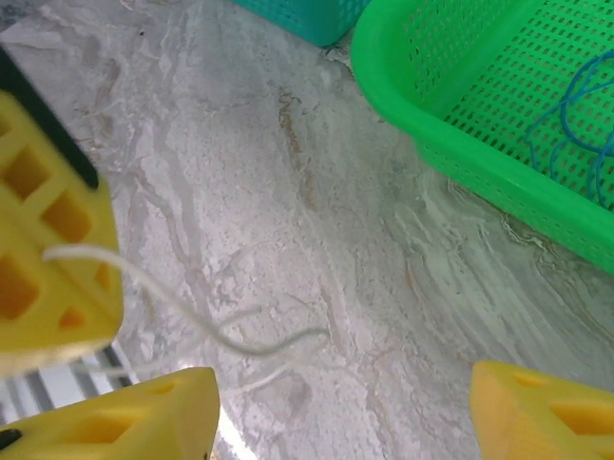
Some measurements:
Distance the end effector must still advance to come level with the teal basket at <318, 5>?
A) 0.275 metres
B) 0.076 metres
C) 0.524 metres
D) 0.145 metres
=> A
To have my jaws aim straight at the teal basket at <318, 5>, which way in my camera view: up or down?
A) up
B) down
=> A
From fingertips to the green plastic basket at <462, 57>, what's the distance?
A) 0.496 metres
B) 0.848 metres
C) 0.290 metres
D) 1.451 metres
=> C
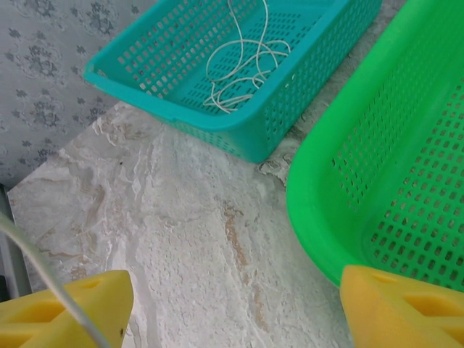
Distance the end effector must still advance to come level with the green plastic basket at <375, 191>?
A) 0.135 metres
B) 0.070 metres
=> A
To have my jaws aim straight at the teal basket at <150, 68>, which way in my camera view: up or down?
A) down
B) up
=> B
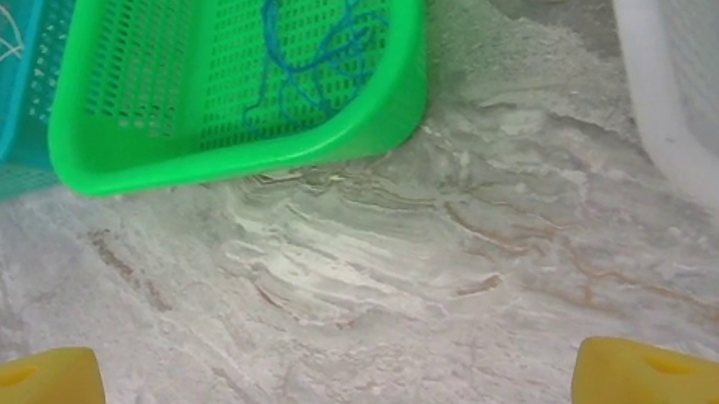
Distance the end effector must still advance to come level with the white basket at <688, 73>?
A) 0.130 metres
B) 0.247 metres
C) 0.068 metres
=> A
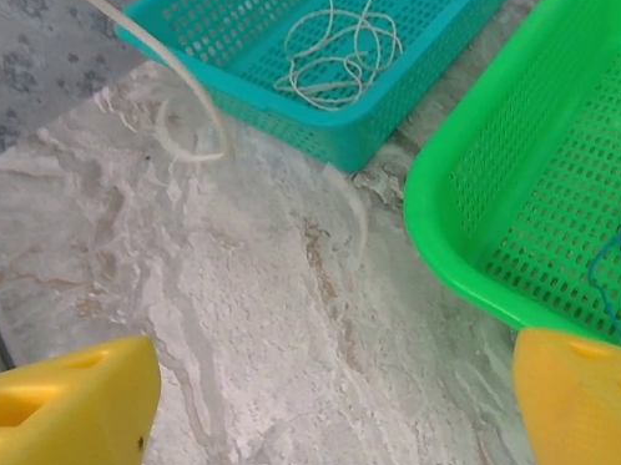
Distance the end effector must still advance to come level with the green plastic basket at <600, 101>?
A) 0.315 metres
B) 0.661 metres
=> A
